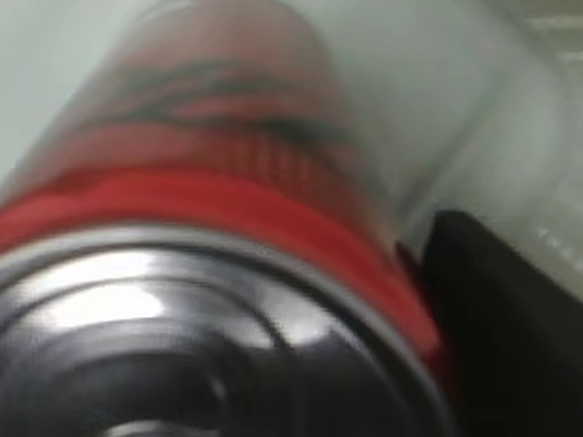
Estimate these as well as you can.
Q: Tell me how far into the scene pixel (499, 0) sits, measured from the camera. (in mm)
A: 198
Q: Tell me how far into the scene pixel (92, 228) sits, measured from the camera. (in mm)
A: 77
Q: Tell me how far into the scene pixel (511, 320) sits, measured from the camera. (in mm)
A: 98
Q: Tell me how far into the scene pixel (481, 396) sits, measured from the camera. (in mm)
A: 106
